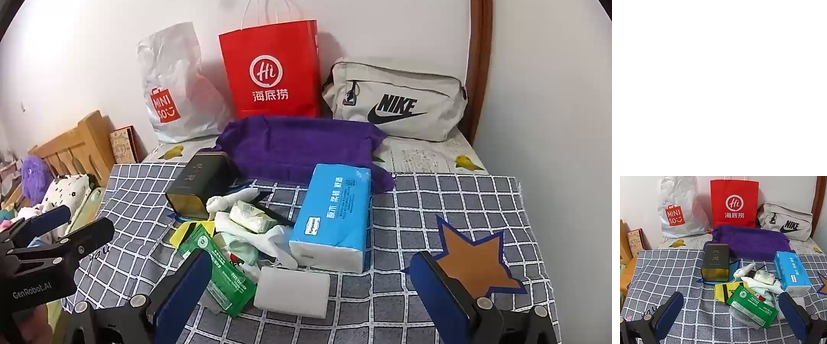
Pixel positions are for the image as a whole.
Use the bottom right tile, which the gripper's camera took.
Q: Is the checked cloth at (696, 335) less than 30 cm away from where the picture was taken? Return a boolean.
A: True
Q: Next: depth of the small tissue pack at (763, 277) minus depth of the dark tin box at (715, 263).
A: About -4.3 cm
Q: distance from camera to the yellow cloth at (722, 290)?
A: About 29.1 cm
